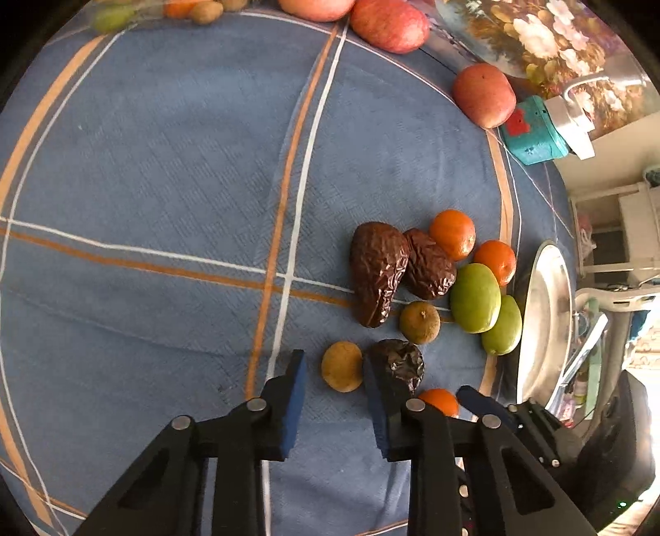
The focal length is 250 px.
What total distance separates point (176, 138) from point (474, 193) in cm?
22.8

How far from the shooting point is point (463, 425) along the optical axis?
0.070 meters

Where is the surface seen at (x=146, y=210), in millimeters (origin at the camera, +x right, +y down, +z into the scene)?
(-92, -39, 95)

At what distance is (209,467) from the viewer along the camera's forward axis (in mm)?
103

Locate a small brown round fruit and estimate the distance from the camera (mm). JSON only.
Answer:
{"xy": [342, 366], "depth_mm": 121}

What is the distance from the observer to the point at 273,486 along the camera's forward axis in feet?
0.385

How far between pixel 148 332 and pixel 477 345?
0.773 feet

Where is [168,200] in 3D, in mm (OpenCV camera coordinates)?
(-82, -44, 100)

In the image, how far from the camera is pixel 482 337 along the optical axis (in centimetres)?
18.8

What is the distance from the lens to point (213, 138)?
0.108 metres

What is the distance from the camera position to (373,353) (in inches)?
4.69

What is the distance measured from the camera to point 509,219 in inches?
8.32

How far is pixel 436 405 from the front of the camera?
0.143 metres

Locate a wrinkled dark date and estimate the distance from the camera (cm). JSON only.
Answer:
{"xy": [398, 363], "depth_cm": 12.9}

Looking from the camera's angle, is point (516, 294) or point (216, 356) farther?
point (516, 294)

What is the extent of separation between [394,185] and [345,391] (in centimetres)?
13.0

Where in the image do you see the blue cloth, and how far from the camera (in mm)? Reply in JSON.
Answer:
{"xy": [164, 164], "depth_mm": 98}

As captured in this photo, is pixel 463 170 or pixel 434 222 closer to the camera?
pixel 434 222

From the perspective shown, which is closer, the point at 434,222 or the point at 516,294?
the point at 434,222

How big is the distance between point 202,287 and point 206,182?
5.4 cm
